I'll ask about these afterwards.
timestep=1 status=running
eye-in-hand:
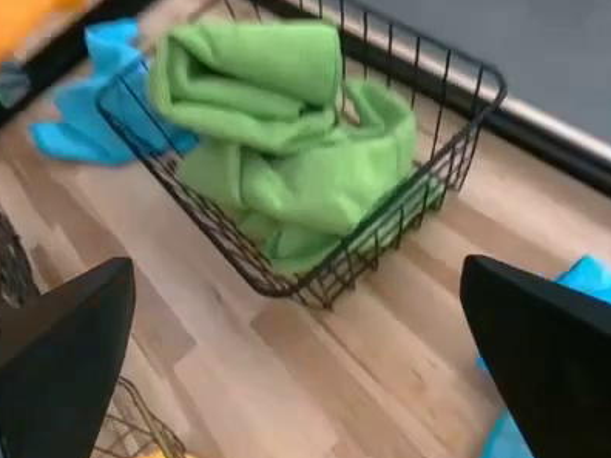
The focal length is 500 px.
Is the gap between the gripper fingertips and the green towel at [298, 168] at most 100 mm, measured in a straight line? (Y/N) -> N
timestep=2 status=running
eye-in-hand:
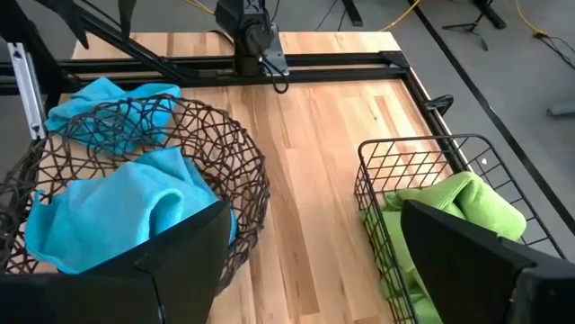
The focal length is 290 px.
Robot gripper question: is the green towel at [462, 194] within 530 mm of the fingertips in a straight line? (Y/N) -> Y
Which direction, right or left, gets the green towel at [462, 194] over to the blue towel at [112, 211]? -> left
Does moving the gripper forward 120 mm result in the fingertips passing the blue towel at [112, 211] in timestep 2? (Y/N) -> N
